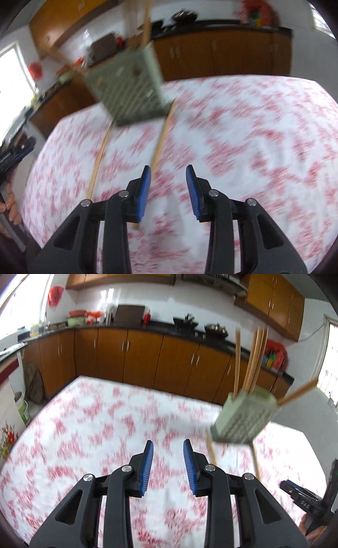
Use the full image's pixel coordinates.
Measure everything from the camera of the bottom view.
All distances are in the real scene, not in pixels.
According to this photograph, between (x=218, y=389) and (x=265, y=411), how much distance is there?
4.273ft

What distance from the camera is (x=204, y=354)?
1.205m

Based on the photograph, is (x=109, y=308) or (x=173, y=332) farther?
(x=109, y=308)

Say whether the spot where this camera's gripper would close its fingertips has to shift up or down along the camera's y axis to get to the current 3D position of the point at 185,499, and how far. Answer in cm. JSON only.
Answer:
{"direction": "down", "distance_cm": 10.5}

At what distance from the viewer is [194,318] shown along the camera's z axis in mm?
1399

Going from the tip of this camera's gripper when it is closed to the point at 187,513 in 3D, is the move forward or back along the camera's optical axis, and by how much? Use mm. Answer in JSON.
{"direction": "forward", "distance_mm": 20}

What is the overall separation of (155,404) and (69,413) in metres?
0.223

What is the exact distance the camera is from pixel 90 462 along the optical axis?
0.585 ft

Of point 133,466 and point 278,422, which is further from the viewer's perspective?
point 278,422

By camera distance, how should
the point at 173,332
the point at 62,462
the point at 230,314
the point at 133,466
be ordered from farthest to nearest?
the point at 230,314, the point at 173,332, the point at 62,462, the point at 133,466

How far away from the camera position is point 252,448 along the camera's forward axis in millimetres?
291

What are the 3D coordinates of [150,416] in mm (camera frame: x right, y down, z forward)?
(-42, 13, 303)

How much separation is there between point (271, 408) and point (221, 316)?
1793 millimetres

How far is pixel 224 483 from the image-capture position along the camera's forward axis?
61mm

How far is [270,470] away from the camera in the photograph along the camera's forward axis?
0.773 ft

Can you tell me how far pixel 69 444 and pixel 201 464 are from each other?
23.3 centimetres

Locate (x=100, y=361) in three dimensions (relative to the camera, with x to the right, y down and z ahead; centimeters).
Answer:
(-80.4, -57.7, 129.8)

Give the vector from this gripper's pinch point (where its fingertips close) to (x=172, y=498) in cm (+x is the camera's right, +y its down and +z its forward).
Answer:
(0.6, 10.0, 3.8)

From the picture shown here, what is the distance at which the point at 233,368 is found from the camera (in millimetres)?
1266

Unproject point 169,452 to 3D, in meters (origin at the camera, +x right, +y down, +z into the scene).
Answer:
(0.001, 0.079, 0.237)

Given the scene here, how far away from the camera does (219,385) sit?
1.408 meters

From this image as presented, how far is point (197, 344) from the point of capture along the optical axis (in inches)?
45.28

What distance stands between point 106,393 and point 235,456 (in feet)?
1.214

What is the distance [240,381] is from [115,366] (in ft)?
4.794

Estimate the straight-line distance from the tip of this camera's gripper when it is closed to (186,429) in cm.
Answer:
17.3

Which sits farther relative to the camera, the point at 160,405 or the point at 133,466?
the point at 160,405

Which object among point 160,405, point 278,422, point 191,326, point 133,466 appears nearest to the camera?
point 133,466
